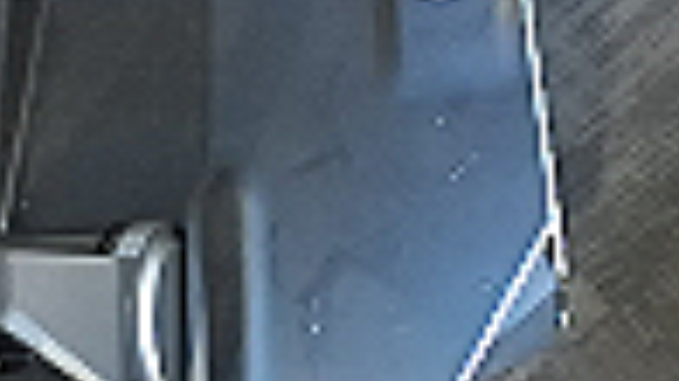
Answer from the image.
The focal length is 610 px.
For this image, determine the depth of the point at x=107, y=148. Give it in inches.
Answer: Depth: 18.8 inches.
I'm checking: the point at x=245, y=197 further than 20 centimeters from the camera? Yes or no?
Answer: Yes.
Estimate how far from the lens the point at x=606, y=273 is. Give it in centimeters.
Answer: Depth: 63.1 centimeters.
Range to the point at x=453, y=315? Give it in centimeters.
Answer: Roughly 38.9 centimeters from the viewpoint.
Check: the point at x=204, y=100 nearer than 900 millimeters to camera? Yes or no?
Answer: Yes.
